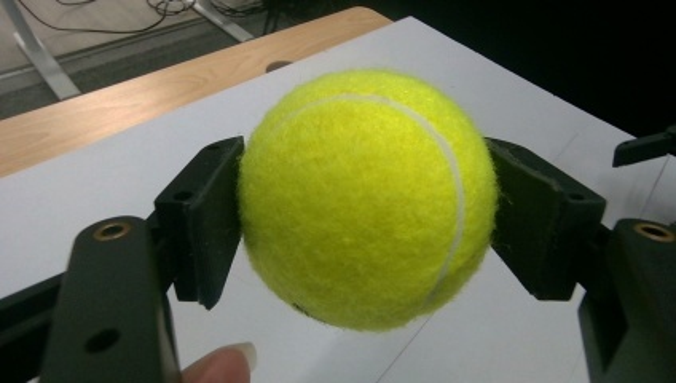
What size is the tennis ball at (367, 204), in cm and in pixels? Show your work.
Real size: about 6.5 cm
Edges: (367, 71), (367, 329)
Size in pixels = 329 - 71 = 258 px
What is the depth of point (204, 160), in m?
0.091
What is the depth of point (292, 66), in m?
0.421
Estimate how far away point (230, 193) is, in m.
0.093
